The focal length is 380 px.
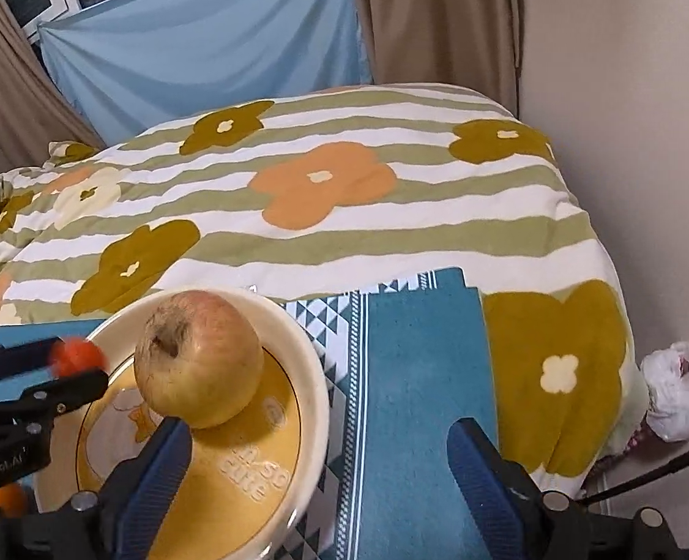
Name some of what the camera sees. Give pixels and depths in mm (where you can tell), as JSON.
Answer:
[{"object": "crumpled white plastic bag", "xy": [677, 390]}, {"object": "teal woven cloth", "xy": [414, 396], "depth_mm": 196}]

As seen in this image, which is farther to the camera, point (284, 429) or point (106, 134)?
point (106, 134)

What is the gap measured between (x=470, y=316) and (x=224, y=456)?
0.169 meters

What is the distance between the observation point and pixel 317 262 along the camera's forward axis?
57.2 cm

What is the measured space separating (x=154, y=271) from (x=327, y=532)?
0.576 m

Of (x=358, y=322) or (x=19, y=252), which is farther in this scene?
(x=19, y=252)

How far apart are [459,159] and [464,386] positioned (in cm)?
61.4

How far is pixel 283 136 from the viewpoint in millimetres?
869

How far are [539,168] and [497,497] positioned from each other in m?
0.671

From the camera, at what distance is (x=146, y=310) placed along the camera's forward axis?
0.239m

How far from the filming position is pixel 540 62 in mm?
859

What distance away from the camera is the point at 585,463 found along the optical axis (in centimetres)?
34.4

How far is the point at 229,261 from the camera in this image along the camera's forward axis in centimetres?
60.1

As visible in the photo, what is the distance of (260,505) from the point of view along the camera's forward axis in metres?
0.162

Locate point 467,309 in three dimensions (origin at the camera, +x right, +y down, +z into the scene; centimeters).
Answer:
(7.8, 1.7, 22.9)

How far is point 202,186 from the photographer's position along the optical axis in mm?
773

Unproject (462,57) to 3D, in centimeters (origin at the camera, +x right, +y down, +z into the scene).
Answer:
(41.9, -78.8, 110.9)

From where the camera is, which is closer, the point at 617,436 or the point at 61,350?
the point at 61,350
